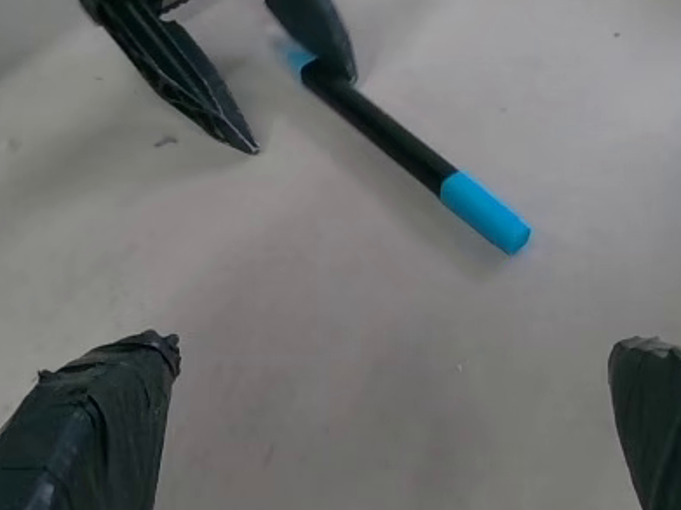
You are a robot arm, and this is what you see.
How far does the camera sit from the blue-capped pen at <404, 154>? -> Approximately 22.7 cm.
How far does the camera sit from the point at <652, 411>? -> Approximately 9.0 cm.
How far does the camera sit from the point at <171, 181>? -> Approximately 22.5 cm.
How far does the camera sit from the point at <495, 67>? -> Approximately 26.1 cm.
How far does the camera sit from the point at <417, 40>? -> Approximately 27.0 cm.
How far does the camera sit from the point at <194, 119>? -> Approximately 24.3 cm.
